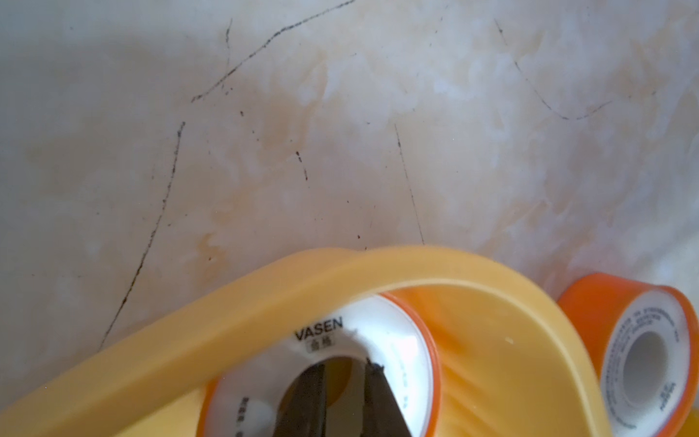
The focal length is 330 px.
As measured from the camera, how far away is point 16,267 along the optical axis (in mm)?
83

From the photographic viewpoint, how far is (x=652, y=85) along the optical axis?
166 mm

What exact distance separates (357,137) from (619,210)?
0.140 metres

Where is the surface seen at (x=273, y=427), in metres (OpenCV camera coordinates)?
(-0.019, 0.049, 0.084)

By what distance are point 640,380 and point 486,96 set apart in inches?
5.40

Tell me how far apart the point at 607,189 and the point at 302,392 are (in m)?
0.164

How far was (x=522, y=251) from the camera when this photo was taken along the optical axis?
14.4 cm

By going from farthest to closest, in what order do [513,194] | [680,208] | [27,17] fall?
[680,208] > [513,194] > [27,17]

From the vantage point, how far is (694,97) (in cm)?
17.9

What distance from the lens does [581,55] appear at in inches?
5.79

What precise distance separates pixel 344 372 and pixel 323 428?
1.4 centimetres

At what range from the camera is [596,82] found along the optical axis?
0.152m

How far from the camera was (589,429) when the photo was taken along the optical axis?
86mm

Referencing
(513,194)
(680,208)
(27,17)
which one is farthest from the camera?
(680,208)

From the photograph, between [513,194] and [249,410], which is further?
[513,194]

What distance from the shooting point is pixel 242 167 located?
0.330ft

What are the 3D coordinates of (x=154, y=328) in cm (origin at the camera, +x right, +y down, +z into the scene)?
(-5.6, 2.9, 9.2)

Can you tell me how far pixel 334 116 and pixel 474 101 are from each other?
59 mm

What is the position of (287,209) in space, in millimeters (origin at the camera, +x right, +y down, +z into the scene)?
(-21, -3, 107)

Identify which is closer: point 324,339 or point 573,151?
point 324,339

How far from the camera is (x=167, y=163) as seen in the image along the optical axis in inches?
3.66

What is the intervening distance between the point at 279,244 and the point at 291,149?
0.029 m
